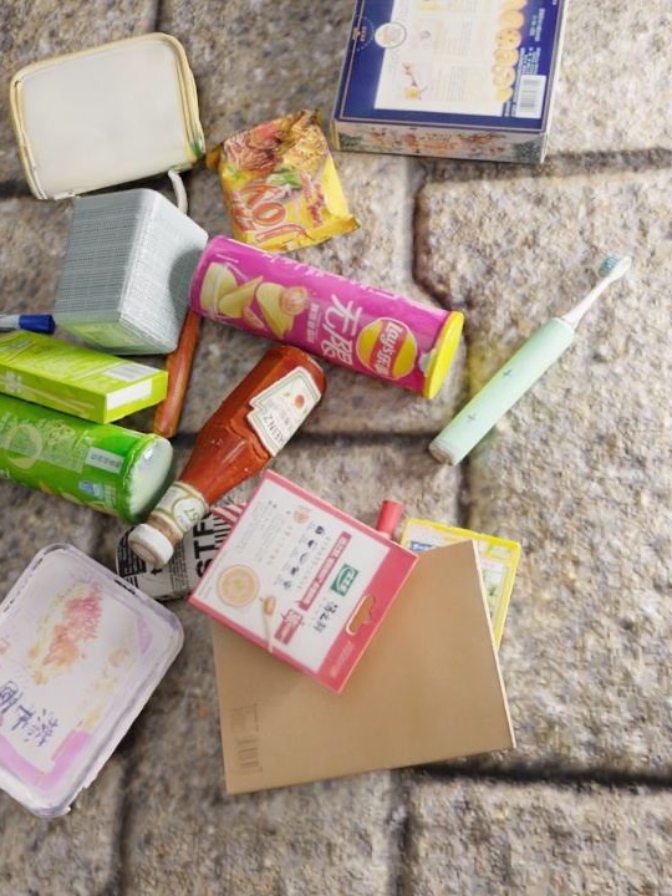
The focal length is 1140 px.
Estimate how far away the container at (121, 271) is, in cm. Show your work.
Opposite edges: (133, 188), (133, 354)
True span parallel to the image plane ≈ 13.7 cm
Span in pixels = 354 - 188 = 166 px
Distance = focal length * true span / span in pixels = 1140 * 13.7 / 166 = 94.1 cm
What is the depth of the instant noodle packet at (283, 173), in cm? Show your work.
Opposite edges: (260, 124), (305, 247)
True span parallel to the image plane ≈ 11.3 cm
Span in pixels = sqrt((305 - 260)^2 + (247 - 124)^2) = 131 px
Distance = focal length * true span / span in pixels = 1140 * 11.3 / 131 = 98.3 cm
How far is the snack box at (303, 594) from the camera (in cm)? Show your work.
Opposite edges: (226, 538), (377, 628)
True span parallel to the image plane ≈ 12.6 cm
Span in pixels = sqrt((377 - 226)^2 + (628 - 538)^2) = 176 px
Distance = focal length * true span / span in pixels = 1140 * 12.6 / 176 = 81.6 cm
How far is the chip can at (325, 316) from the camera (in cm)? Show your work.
Opposite edges: (197, 265), (453, 356)
True span parallel to the image plane ≈ 21.8 cm
Span in pixels = sqrt((453 - 197)^2 + (356 - 265)^2) = 272 px
Distance = focal length * true span / span in pixels = 1140 * 21.8 / 272 = 91.4 cm
